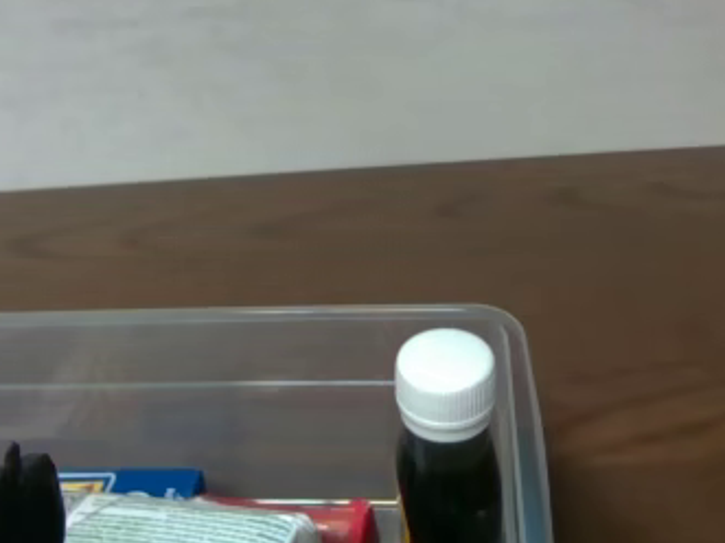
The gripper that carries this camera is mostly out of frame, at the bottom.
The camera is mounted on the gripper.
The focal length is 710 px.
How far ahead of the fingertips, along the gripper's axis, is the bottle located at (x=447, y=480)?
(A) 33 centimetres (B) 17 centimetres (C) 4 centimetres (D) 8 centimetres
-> D
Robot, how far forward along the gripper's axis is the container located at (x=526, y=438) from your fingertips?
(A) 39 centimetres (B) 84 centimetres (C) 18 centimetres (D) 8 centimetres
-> D
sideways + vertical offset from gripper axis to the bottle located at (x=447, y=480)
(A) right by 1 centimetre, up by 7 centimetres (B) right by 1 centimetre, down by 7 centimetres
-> B
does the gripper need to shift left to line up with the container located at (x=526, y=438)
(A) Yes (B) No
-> B
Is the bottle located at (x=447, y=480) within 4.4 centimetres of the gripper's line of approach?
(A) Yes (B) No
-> B
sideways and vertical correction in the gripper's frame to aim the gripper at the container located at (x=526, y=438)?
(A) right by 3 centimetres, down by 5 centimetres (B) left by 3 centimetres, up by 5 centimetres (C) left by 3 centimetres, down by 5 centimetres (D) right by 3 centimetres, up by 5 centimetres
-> A
